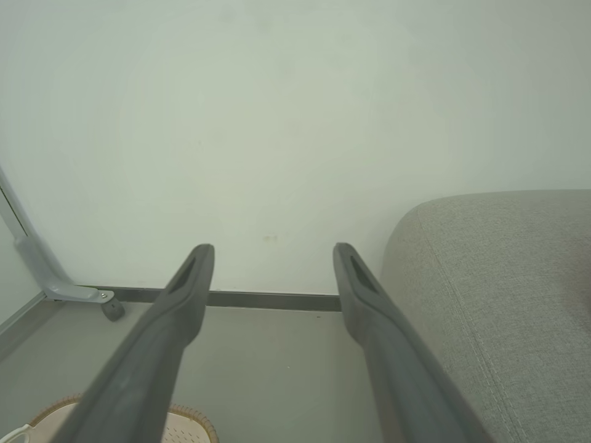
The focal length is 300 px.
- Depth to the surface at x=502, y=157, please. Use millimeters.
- 516 millimeters.
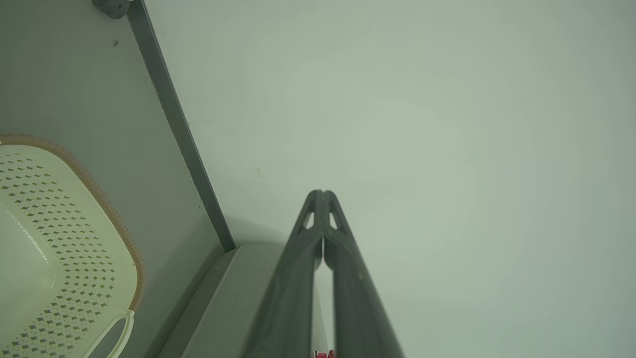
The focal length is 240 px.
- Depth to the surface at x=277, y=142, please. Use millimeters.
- 637 millimeters.
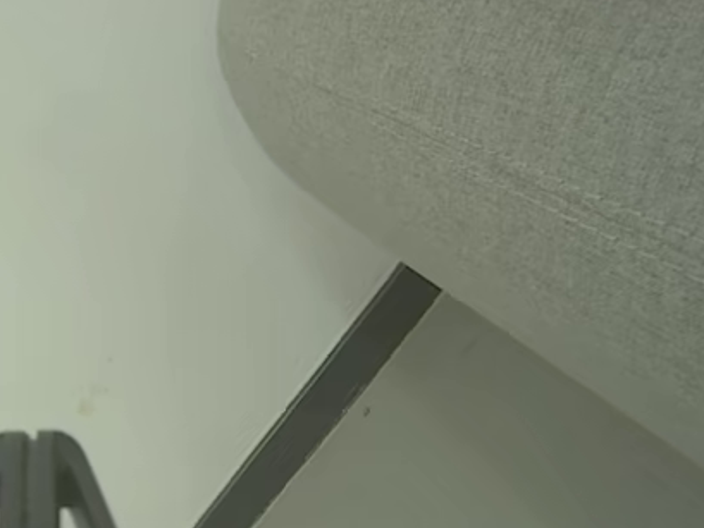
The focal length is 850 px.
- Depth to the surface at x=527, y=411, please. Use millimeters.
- 644 millimeters.
